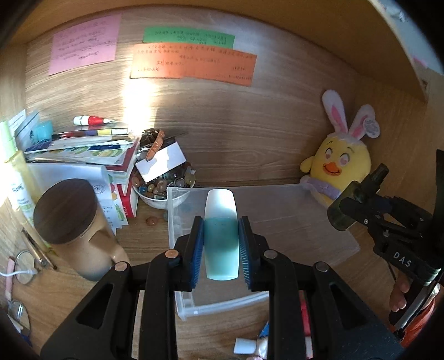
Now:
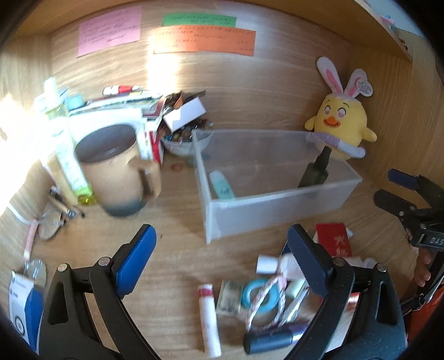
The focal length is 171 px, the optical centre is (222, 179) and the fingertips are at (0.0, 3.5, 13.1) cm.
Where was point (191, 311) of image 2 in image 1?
out of view
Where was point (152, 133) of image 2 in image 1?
[122, 186]
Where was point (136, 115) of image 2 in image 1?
[98, 173]
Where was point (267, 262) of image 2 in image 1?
[245, 345]
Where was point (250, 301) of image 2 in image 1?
out of view
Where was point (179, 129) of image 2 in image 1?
[154, 179]
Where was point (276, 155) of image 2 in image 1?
[265, 210]
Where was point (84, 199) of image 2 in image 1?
[54, 251]
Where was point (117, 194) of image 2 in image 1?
[83, 267]
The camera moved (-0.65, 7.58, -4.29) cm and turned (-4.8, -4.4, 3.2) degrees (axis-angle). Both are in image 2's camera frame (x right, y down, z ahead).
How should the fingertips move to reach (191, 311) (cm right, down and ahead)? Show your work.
In image 1: out of view, so can't triangulate
Depth by eye ≈ 13.9 cm
Right of the camera ≈ -3.2 cm
Down from the camera ≈ 14.0 cm
From the fingertips = (right, down, depth) − fingertips = (-3.2, 14.0, 13.9) − (0.0, 3.5, 13.1) = (-3.2, 10.5, 0.8) cm
Is that point where the fingertips would close? no
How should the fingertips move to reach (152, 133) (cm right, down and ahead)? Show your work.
In image 1: (122, 186)
Lens distortion: too large to triangulate
Depth by eye ≈ 26.3 cm
Right of the camera ≈ -11.6 cm
Down from the camera ≈ -7.7 cm
From the fingertips = (right, down, depth) − fingertips = (-11.6, -7.7, 26.3) − (0.0, 3.5, 13.1) = (-11.6, -11.2, 13.2) cm
Is that point where the fingertips would close? no
